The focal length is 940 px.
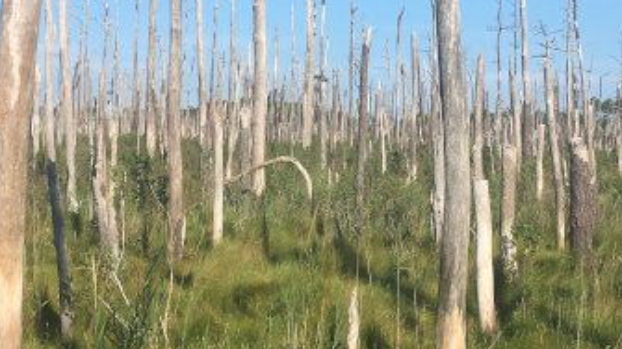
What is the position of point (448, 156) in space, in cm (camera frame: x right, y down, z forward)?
(76, -10, 518)

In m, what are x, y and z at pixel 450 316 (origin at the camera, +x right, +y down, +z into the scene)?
(0.75, 0.76, 5.01)

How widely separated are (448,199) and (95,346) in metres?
2.12

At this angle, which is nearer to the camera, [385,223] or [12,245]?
[12,245]

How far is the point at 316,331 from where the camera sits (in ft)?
18.9

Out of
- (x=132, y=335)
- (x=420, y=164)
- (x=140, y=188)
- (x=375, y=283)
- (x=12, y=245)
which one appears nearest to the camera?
(x=12, y=245)

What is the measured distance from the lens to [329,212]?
387 inches

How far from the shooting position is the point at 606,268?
8220 mm

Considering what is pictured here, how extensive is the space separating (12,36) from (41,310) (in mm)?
2973

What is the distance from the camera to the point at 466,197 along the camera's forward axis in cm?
516

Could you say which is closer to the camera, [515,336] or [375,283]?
[515,336]

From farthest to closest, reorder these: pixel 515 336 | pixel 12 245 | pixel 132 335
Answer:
pixel 515 336 → pixel 132 335 → pixel 12 245

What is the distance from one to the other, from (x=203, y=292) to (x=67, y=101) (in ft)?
29.1

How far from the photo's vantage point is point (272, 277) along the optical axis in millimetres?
7070

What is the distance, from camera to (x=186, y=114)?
49.3 meters

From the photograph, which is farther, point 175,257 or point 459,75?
point 175,257

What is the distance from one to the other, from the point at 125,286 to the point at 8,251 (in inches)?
112

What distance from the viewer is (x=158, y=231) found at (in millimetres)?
8996

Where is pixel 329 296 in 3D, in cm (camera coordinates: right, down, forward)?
(13, 86, 664)

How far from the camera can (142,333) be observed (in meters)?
5.04

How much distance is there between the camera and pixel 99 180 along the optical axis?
24.1 ft

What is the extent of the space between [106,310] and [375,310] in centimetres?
180

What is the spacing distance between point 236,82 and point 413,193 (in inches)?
502
